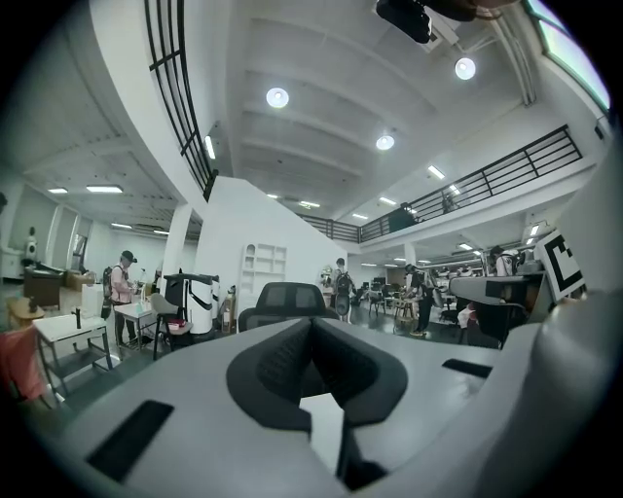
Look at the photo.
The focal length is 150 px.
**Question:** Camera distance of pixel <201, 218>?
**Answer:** Estimated at 3.11m.

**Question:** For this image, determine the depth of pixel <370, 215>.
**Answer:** It's about 9.87m away.

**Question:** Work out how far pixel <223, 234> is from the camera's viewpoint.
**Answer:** Pixel <223, 234> sits about 3.30m away.

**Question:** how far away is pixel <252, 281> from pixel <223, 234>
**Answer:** It's about 1.36m.

